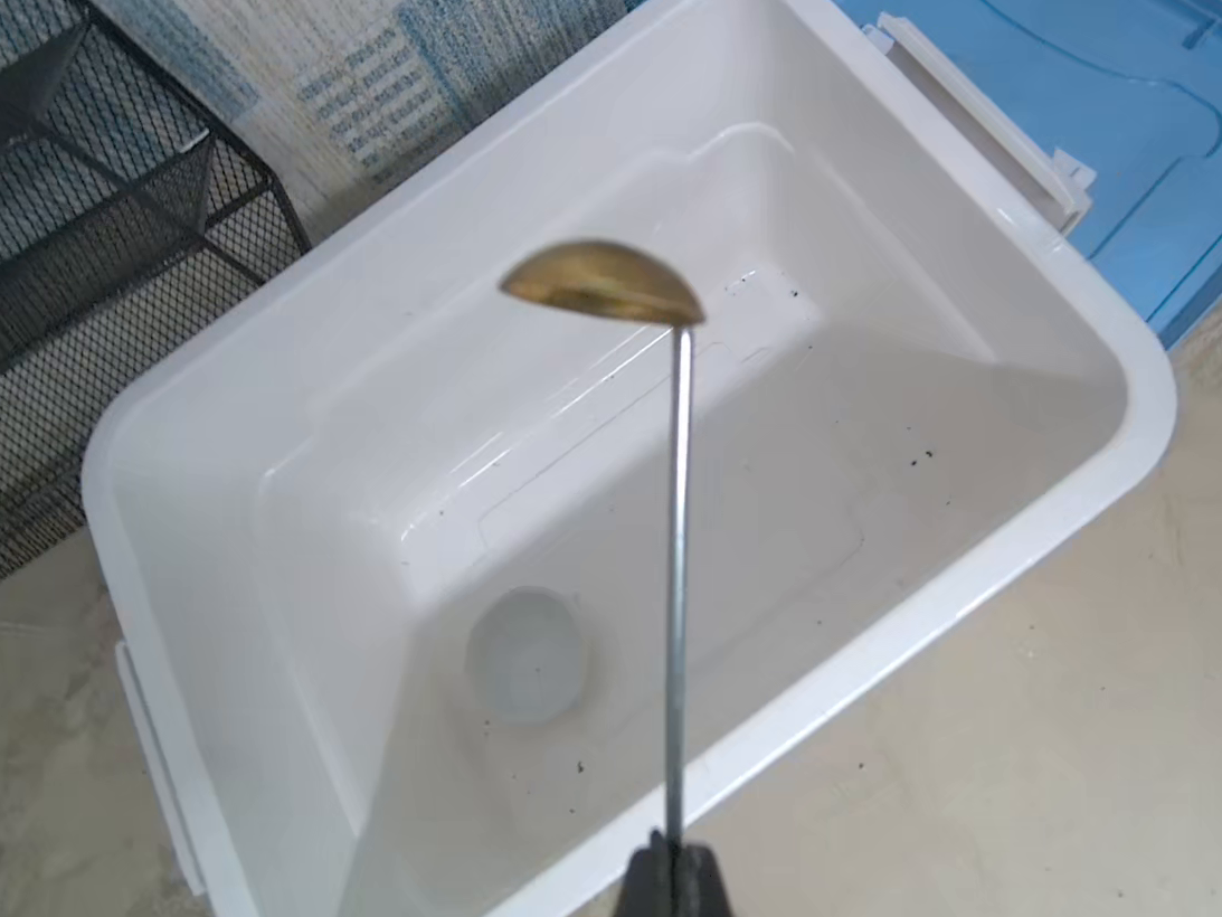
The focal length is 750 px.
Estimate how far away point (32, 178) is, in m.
0.375
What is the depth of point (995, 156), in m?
0.250
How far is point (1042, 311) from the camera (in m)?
0.244
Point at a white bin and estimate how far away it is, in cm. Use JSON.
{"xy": [391, 450], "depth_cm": 38.7}
